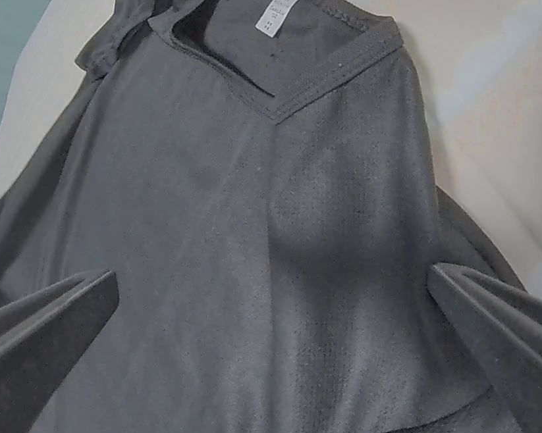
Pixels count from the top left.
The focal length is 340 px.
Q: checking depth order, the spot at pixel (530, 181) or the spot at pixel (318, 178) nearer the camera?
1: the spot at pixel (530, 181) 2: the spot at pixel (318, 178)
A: 1
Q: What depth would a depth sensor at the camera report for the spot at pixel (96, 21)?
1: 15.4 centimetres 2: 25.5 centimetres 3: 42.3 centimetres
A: 3
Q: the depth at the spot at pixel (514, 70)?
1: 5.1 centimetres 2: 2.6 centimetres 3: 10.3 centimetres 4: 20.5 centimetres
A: 3
